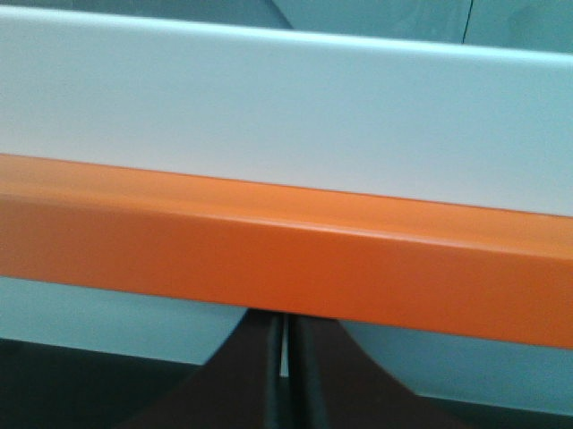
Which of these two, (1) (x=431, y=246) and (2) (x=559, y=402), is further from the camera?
(2) (x=559, y=402)

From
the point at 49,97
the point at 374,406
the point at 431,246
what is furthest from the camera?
the point at 49,97

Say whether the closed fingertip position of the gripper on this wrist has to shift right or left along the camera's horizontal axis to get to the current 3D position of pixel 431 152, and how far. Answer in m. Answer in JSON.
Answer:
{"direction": "right", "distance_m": 0.033}

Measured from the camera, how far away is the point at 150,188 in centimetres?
10.0

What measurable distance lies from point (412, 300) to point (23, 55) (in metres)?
0.102

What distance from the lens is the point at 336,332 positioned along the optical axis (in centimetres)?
8.8

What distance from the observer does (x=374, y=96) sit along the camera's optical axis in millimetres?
97

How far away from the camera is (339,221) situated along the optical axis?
9.0cm

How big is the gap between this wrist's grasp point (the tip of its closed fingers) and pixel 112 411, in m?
0.144

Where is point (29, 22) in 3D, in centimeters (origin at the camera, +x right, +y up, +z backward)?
(-5.8, 4.0, -9.9)

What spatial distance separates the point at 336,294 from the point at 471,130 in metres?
0.047

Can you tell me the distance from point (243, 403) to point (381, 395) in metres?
0.020

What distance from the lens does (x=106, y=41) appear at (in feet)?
0.323

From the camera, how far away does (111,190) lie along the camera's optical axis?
3.78 inches

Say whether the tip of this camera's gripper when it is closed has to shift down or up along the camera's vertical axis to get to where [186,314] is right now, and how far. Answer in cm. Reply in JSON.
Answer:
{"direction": "down", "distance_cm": 2.5}

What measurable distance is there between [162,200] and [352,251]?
0.041 metres

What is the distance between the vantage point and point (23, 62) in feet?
0.340

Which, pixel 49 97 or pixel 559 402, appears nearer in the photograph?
pixel 49 97

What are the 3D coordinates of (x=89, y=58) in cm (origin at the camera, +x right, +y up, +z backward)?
(-4.5, 3.3, -10.1)

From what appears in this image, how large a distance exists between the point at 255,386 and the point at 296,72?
0.064 meters

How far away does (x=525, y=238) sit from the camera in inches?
3.59

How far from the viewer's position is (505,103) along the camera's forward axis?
3.71 inches

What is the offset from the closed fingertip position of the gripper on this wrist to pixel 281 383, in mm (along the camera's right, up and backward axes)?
(-2, -35, -37)

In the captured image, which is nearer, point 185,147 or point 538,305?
point 538,305

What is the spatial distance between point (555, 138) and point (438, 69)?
30 mm

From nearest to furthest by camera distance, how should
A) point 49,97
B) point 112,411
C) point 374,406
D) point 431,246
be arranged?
point 374,406 → point 431,246 → point 49,97 → point 112,411

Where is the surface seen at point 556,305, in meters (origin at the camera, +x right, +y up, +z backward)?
(0.052, -0.020, -0.087)
